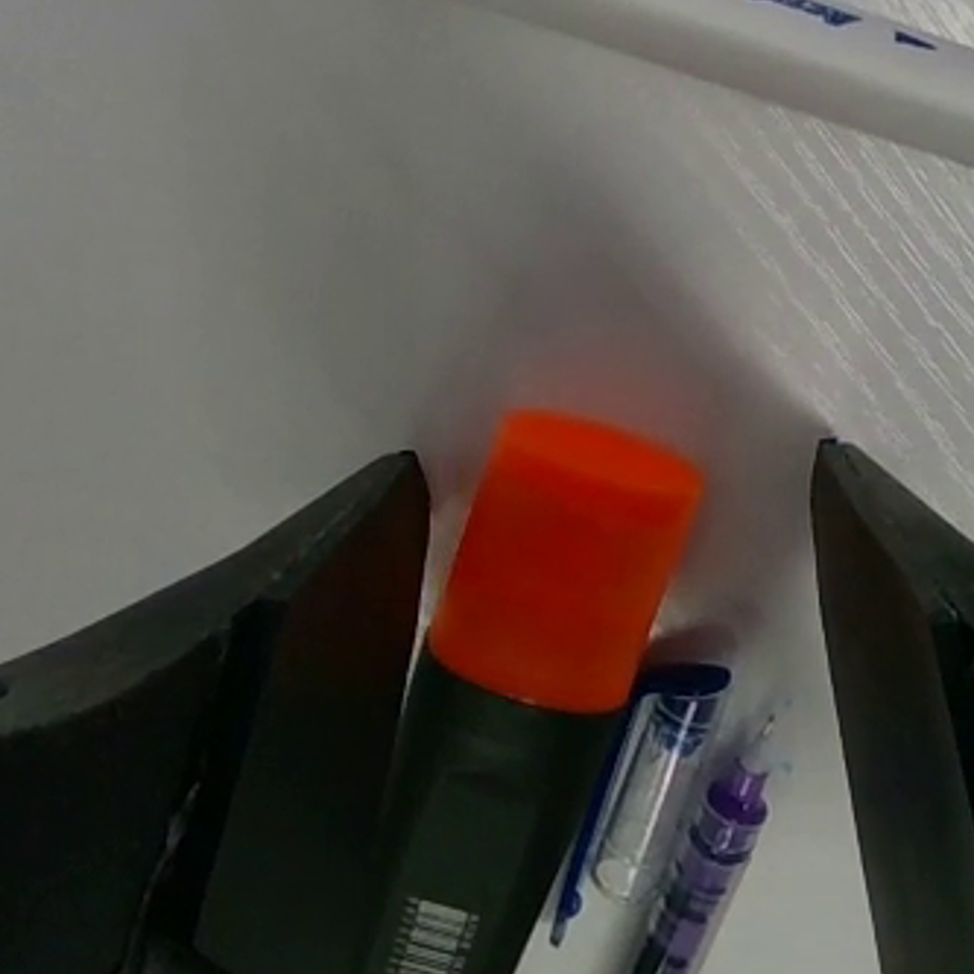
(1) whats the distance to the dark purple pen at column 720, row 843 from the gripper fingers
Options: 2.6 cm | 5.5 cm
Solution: 5.5 cm
